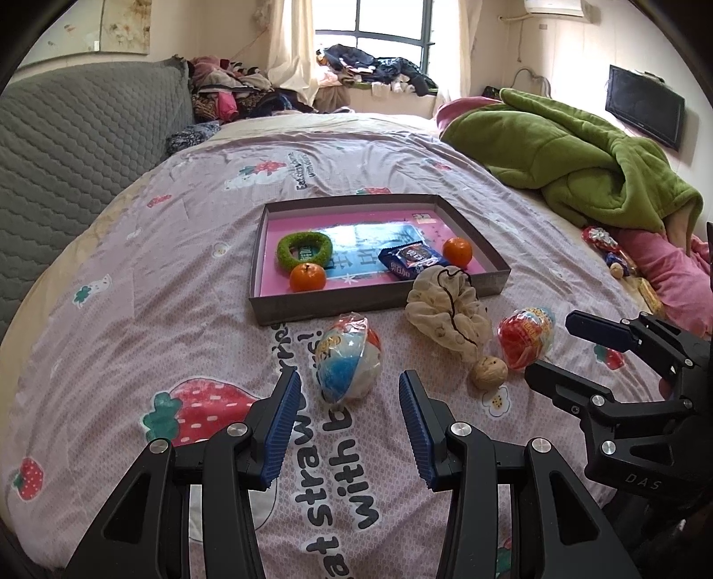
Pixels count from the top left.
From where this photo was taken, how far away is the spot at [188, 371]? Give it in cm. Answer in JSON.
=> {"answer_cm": 21.9}
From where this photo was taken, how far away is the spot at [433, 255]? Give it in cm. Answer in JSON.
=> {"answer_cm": 31.0}
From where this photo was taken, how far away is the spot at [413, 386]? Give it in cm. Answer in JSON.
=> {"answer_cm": 10.5}
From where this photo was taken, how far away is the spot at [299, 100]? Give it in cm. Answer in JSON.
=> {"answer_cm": 178.8}
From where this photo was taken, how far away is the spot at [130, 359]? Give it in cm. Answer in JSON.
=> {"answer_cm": 21.7}
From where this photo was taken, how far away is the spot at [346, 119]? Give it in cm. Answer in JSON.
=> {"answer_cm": 119.6}
